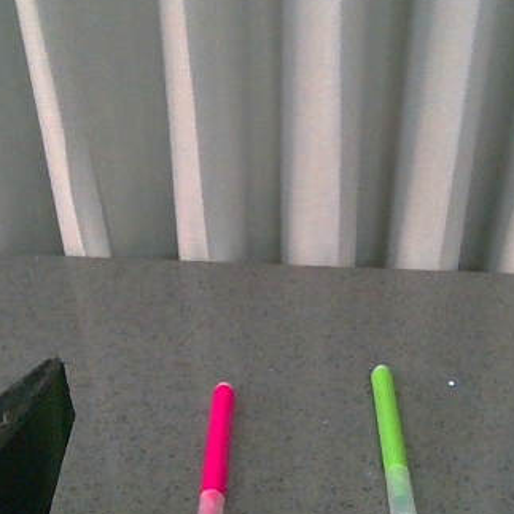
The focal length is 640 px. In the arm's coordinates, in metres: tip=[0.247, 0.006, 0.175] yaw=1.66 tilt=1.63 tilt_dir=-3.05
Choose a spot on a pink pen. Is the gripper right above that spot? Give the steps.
Pink pen: pixel (215, 467)
Where the gripper would land: below the image
Gap right in the image ≈ -0.049 m
Gap up in the image ≈ 0.215 m
Image right, in the arm's axes = (cos(yaw), sin(yaw)) = (cos(1.66), sin(1.66)) = (-0.089, 0.996)
Image up, in the arm's axes = (-sin(yaw), cos(yaw)) = (-0.996, -0.089)
Move = gap right * image right + gap up * image up = -0.049 * (-0.089, 0.996) + 0.215 * (-0.996, -0.089) = (-0.210, -0.068) m
Goal = tip + move = (0.247, 0.006) + (-0.210, -0.068) = (0.037, -0.062) m
Distance to move = sqrt((-0.210)^2 + (-0.068)^2) = 0.221 m
Lined up (within 0.02 m)? 0.221 >= 0.02, so no
